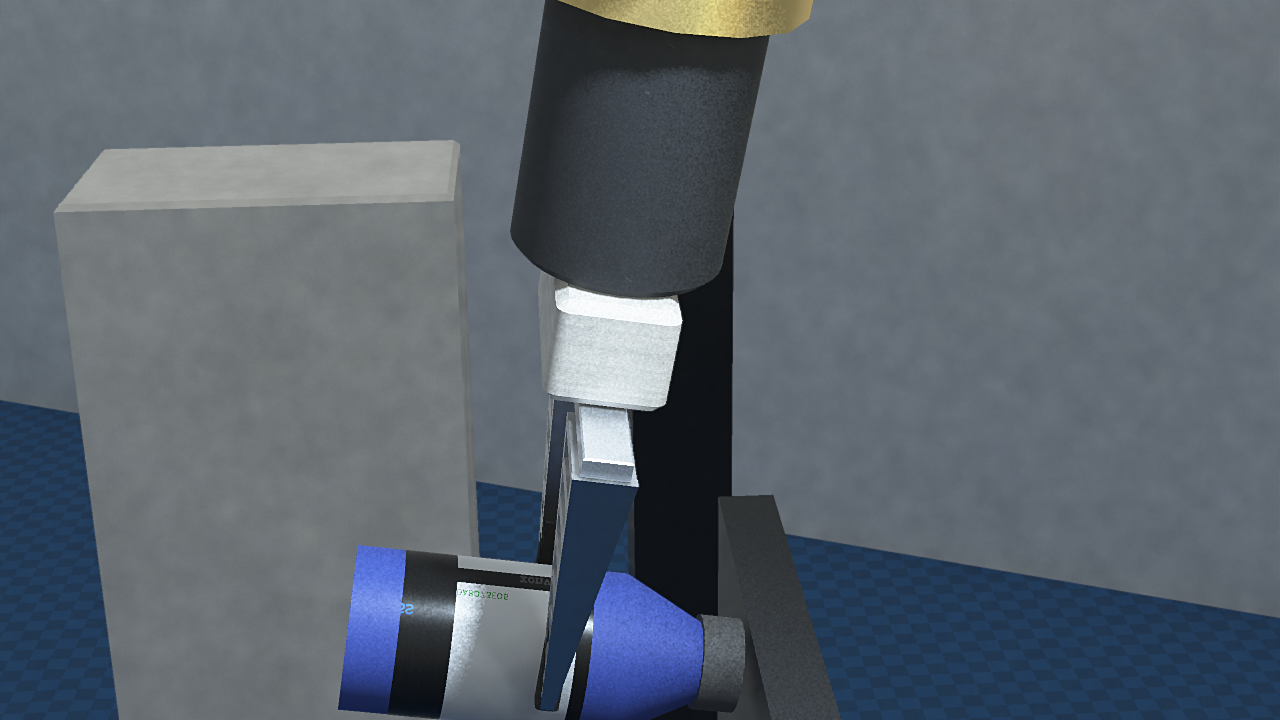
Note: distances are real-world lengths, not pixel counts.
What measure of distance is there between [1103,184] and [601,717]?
188.9 cm

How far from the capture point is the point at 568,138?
48.8 centimetres

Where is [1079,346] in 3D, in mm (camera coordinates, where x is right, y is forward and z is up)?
(570, 2419, 18)

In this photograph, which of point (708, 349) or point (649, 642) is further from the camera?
point (708, 349)

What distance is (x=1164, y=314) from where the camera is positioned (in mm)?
2362

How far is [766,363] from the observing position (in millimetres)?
2604

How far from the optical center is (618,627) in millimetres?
569

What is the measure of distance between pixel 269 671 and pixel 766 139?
54.12 inches

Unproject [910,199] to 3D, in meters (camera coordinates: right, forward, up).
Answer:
(0.354, 2.440, 0.210)

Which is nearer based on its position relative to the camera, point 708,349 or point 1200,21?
point 708,349

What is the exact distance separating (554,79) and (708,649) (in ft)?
0.637

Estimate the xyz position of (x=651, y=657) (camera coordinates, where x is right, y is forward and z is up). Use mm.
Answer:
(4, 572, -91)

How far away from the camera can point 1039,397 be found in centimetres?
246.4

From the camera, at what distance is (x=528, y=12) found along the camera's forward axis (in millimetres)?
2562

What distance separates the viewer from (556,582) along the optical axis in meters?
0.521

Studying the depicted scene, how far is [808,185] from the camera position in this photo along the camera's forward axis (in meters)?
2.489

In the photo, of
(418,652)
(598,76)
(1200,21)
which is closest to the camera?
(598,76)

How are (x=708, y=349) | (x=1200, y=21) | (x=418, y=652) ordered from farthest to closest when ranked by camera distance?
1. (x=1200, y=21)
2. (x=708, y=349)
3. (x=418, y=652)

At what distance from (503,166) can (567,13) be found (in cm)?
219.6

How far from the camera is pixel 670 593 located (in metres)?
1.377

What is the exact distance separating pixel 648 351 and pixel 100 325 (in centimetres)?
76.8

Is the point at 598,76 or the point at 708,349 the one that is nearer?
the point at 598,76

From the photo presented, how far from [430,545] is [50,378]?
6.764 feet
